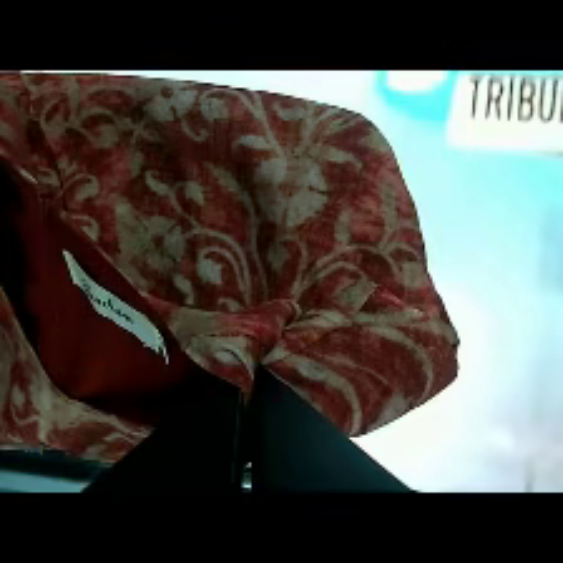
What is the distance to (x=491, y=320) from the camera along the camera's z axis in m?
0.390

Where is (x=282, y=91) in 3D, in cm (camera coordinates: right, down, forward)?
(2.6, -14.6, 38.4)

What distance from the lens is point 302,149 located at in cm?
31.8

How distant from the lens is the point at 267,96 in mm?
320

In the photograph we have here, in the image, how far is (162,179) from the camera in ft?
1.173

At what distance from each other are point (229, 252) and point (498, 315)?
0.190 m

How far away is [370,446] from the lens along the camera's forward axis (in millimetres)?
410

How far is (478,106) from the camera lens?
37.7 cm

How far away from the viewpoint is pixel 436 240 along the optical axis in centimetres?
38.8

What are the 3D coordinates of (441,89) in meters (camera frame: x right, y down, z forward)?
(0.129, -0.145, 0.378)

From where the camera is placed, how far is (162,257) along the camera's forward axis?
35.5 centimetres

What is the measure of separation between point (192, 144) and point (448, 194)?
17.3 cm

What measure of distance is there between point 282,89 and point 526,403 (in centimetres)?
27.0

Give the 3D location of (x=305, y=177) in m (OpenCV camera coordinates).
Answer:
(0.034, -0.074, 0.317)

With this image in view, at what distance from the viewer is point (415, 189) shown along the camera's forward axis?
1.263 feet

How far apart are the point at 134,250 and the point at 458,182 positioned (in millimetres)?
216

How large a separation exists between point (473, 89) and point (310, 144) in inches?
5.40

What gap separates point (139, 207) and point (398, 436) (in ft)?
0.776
